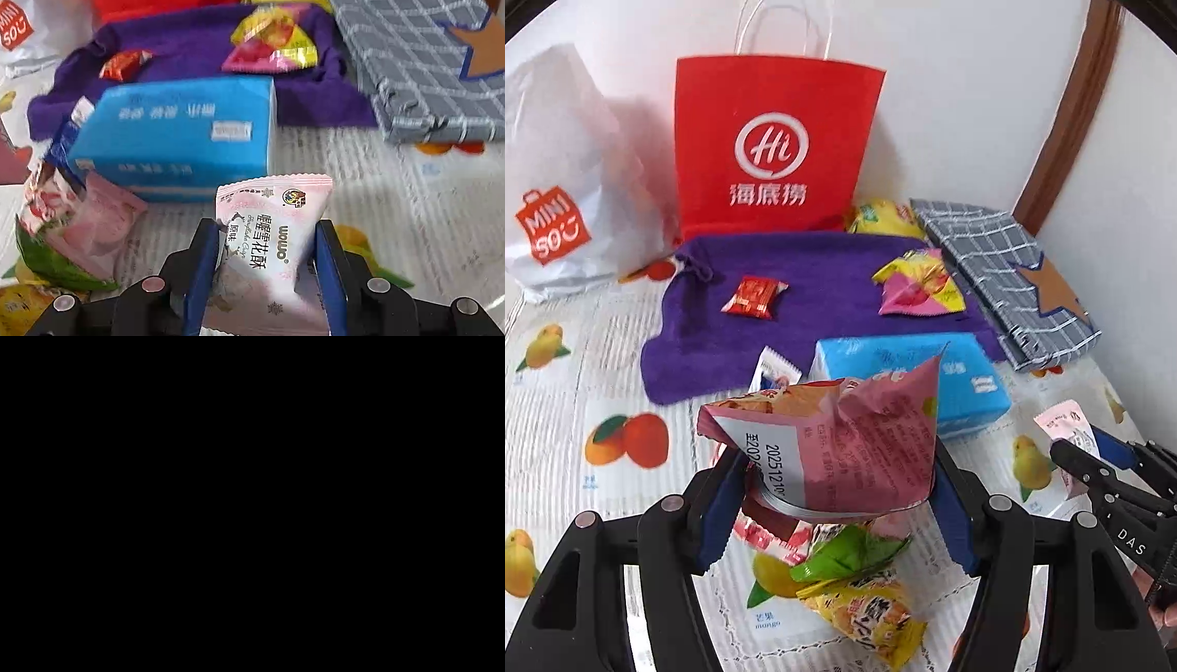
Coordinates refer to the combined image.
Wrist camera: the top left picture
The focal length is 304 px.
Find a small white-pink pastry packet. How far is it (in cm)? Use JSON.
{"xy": [270, 239], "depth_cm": 10.6}
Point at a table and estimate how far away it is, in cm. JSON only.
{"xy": [482, 210], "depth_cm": 19.8}
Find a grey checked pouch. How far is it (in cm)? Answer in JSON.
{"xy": [447, 52], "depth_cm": 30.8}
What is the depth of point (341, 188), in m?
0.226
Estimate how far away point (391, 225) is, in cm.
20.2
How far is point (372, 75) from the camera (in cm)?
25.4
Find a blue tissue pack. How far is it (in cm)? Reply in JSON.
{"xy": [182, 136], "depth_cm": 19.4}
